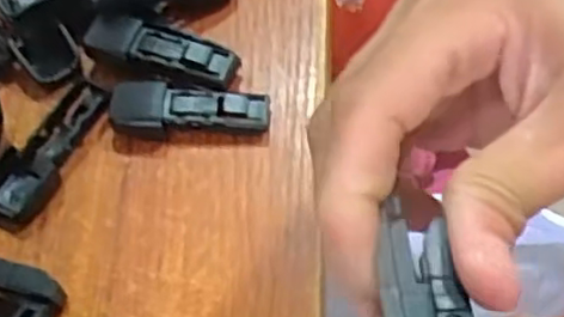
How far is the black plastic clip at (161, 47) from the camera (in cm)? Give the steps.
Endpoints: (85, 33), (240, 66)
True span ≈ 5.4 cm
Span in pixels = √((240 - 85)² + (66 - 33)²) = 158 px
Focal length ≈ 790 px
Distance = focal length · true span / span in pixels = 790 · 5.4 / 158 = 27.0 cm
